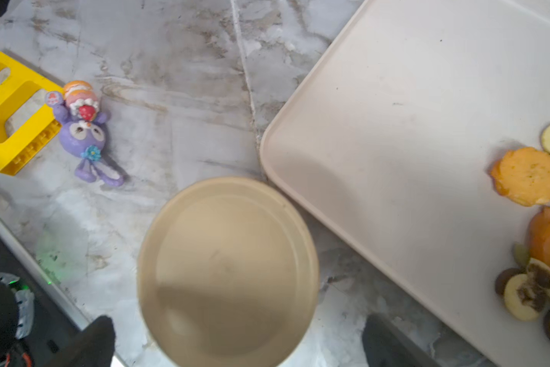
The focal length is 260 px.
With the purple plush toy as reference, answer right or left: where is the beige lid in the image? right
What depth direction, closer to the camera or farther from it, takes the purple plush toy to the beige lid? closer
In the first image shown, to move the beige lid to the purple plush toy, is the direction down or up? up
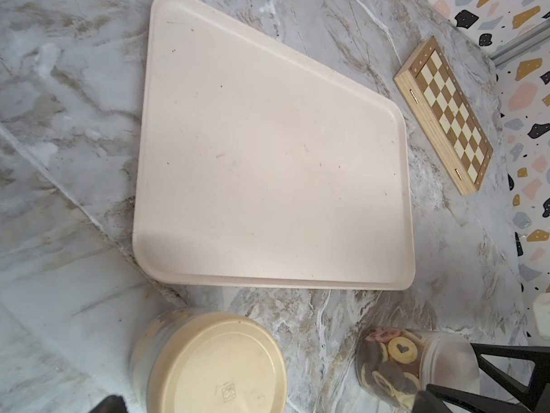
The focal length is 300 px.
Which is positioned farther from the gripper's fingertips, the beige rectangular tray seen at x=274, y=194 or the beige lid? the beige rectangular tray
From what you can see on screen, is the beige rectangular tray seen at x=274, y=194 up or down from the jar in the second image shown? up
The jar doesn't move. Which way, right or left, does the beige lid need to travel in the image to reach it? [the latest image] right
